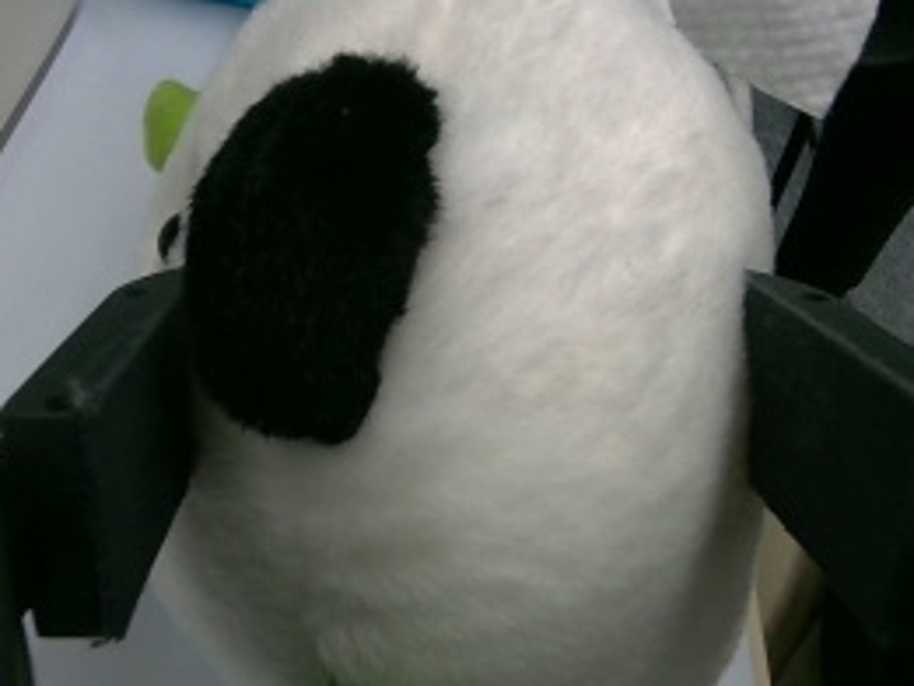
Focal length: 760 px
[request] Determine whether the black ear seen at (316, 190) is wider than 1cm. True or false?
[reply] True.
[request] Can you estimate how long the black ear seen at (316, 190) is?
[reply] Around 4.1cm.
